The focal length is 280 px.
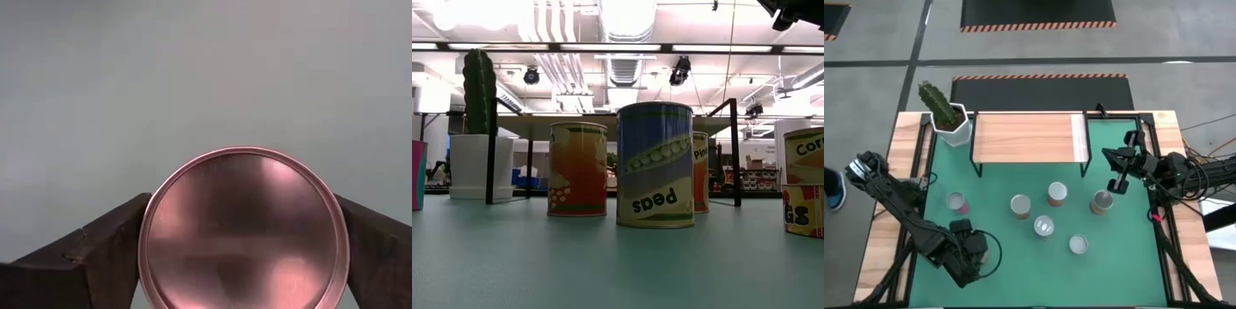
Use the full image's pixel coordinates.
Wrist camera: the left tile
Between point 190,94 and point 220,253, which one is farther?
point 190,94

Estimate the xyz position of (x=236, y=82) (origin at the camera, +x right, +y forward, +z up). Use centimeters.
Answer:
(2.1, 19.2, 4.9)

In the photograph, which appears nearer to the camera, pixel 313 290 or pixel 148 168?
pixel 313 290

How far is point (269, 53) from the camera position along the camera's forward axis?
19.3 centimetres

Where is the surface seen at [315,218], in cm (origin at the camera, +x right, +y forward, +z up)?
(3.6, 8.9, -2.1)

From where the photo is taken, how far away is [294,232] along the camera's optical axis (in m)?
0.090

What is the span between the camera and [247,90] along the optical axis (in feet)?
0.632

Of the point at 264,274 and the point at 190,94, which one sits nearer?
the point at 264,274

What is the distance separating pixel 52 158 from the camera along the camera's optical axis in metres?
0.188

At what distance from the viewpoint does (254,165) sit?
0.095m

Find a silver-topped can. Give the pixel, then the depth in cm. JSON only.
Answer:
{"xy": [243, 231], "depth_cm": 9.1}

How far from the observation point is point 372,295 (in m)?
0.076

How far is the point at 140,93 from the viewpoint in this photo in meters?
0.190

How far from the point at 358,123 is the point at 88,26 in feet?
0.651

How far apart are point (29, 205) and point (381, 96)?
0.843ft

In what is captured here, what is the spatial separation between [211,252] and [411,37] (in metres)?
0.216

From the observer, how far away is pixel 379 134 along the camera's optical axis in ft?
0.645
